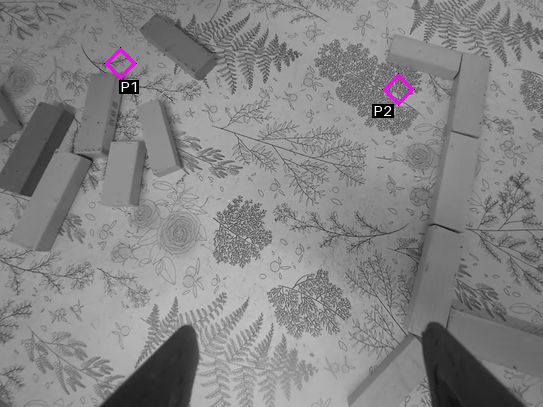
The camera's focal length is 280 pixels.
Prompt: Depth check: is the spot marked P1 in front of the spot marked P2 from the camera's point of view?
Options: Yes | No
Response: No

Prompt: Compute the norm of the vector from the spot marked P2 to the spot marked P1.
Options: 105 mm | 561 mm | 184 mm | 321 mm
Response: 321 mm

